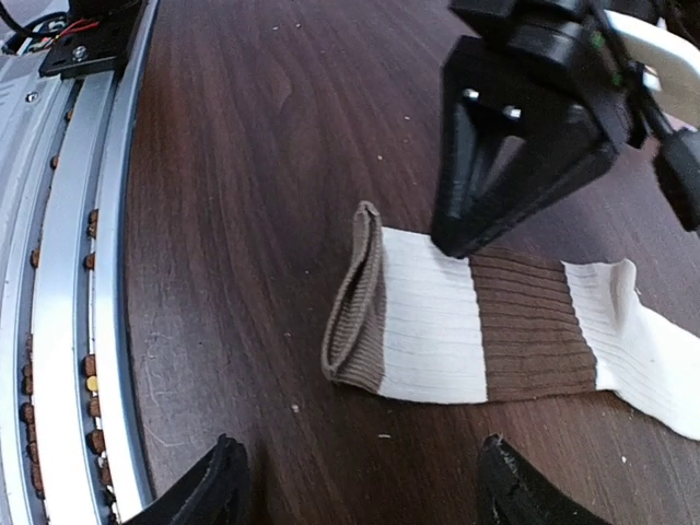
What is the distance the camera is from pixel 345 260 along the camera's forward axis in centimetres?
16.0

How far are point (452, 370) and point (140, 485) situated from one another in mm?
126

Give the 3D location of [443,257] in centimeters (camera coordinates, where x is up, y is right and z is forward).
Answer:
(0.1, 4.1, 17.1)

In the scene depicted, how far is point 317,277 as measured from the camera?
0.501ft

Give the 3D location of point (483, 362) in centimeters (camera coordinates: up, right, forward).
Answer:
(-4.4, 5.5, 14.8)

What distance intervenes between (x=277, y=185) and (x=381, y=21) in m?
0.25

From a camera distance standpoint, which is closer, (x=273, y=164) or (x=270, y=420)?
(x=270, y=420)

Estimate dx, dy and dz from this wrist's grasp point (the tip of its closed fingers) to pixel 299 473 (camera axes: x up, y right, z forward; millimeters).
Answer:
(-18, -21, 19)

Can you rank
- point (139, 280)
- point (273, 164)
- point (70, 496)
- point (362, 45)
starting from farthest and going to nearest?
1. point (362, 45)
2. point (273, 164)
3. point (139, 280)
4. point (70, 496)

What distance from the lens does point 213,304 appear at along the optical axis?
0.445 feet

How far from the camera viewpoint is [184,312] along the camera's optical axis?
0.13 meters

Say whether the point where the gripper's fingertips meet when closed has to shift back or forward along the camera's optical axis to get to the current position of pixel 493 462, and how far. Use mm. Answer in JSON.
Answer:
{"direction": "back", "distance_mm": 17}

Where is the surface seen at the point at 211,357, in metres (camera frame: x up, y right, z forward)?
(-0.035, -0.052, 0.125)

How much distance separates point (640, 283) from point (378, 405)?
20.7cm

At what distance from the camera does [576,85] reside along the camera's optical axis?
84 millimetres

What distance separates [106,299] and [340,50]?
240 mm

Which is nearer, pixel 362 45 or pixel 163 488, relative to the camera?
pixel 163 488

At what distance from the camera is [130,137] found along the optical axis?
170mm

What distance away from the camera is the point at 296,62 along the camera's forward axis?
236 mm

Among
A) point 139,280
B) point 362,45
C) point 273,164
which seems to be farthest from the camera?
point 362,45

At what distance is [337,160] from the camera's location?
0.626ft

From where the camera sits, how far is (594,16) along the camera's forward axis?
0.07m

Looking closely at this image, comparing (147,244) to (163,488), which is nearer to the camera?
(163,488)

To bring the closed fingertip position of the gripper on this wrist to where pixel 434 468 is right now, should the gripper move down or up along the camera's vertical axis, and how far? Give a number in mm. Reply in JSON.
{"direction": "down", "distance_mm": 23}

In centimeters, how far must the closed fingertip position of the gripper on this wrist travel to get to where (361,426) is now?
3.3

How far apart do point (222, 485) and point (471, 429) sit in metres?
0.10
